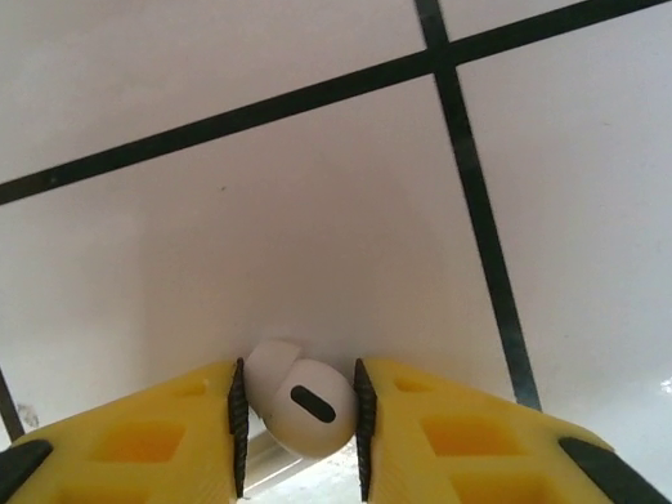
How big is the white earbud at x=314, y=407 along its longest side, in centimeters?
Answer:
Roughly 2.2 cm.
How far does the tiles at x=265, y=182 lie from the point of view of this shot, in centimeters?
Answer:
Roughly 9.0 cm.
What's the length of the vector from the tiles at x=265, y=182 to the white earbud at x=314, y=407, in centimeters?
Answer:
Roughly 3.9 cm.
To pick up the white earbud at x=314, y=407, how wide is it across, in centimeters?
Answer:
Roughly 1.5 cm.
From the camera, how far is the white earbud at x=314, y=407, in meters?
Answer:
Roughly 0.084 m.
